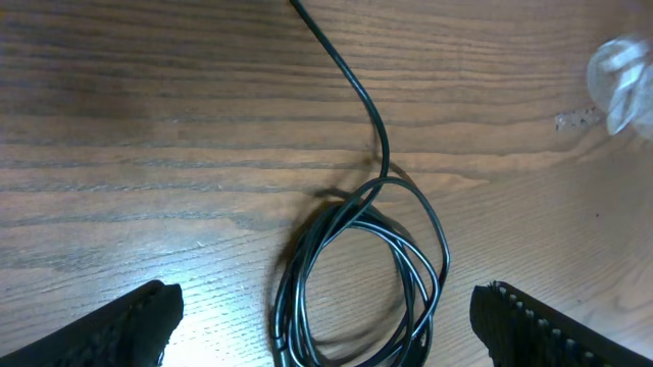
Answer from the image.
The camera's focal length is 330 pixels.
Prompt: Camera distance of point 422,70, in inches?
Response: ~9.2 in.

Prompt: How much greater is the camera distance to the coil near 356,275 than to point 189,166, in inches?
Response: ~2.2 in.

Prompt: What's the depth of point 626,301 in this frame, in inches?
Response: ~16.9 in.

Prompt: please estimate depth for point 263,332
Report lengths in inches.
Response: ~7.7 in.

